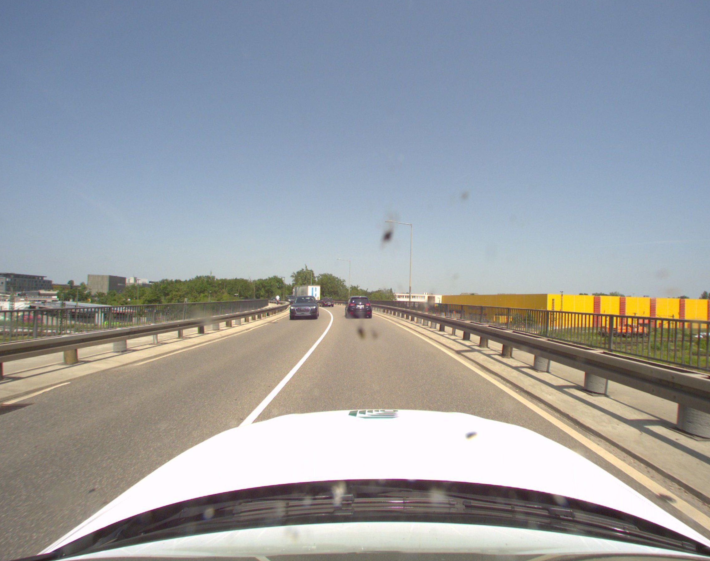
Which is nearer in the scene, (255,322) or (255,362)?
(255,362)

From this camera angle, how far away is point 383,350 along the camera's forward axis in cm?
848

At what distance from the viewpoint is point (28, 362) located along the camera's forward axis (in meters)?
6.85

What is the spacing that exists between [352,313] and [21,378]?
16042 millimetres

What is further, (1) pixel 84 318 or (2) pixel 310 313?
(2) pixel 310 313

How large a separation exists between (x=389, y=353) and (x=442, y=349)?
5.17ft

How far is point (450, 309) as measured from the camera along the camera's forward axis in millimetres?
18852

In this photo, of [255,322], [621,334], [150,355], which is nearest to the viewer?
[621,334]

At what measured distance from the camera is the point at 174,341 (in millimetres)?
10167

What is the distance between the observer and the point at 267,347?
9.38 meters

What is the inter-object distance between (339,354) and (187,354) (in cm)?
435

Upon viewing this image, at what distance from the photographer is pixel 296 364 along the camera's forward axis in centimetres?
695

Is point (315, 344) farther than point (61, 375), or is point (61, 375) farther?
point (315, 344)

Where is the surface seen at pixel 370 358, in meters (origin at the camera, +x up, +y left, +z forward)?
(-1.92, -0.40, 7.47)

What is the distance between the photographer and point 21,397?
16.6ft

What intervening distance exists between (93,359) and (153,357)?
1162 millimetres

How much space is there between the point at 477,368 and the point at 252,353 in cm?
594

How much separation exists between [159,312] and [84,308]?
383 centimetres

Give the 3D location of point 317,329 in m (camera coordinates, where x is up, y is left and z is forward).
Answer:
(-2.33, 1.79, 14.60)

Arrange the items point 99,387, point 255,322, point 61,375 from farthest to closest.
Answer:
point 255,322, point 61,375, point 99,387

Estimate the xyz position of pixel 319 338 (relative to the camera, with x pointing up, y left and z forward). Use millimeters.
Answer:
(-2130, 1261, 11199)

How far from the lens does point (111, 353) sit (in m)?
8.00

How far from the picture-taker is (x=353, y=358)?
7.47 m
